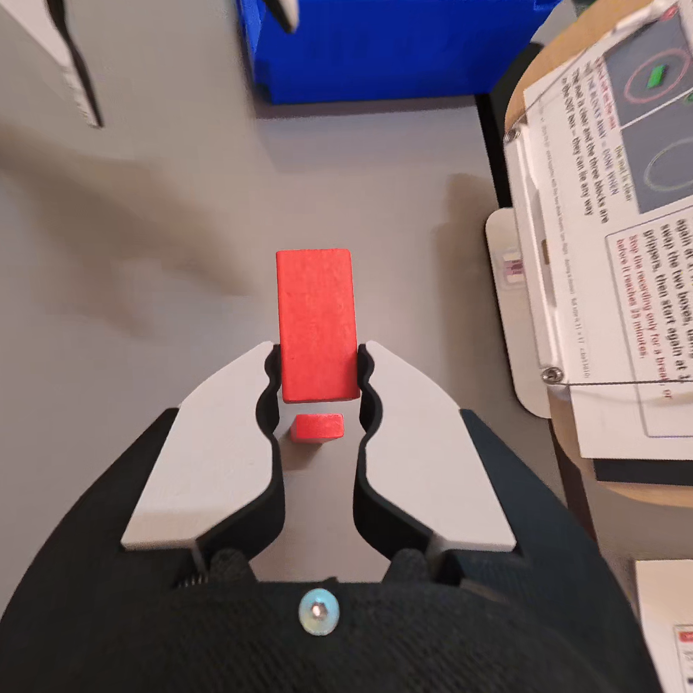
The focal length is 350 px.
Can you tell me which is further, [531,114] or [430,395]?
[531,114]

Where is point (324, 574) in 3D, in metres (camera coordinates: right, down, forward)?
(-0.019, 0.181, 0.265)

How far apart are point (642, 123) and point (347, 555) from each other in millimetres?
357

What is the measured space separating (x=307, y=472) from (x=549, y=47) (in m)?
0.387

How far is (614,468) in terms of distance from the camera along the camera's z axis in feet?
0.709

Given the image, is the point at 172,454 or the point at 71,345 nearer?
the point at 172,454

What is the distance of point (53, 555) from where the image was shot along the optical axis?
0.178 feet

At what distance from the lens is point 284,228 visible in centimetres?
35.2

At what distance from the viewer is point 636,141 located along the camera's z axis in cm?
24.3

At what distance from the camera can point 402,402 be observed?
3.82 inches

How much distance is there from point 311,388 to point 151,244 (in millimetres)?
276

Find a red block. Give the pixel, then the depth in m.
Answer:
(315, 325), 0.137 m

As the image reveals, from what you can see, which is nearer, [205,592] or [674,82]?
[205,592]

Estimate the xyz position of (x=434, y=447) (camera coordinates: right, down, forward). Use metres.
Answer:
(0.020, 0.024, 0.083)

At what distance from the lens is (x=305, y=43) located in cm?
33.8

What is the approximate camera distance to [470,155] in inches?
16.79

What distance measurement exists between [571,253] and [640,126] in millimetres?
81

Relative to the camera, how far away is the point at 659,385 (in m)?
0.209
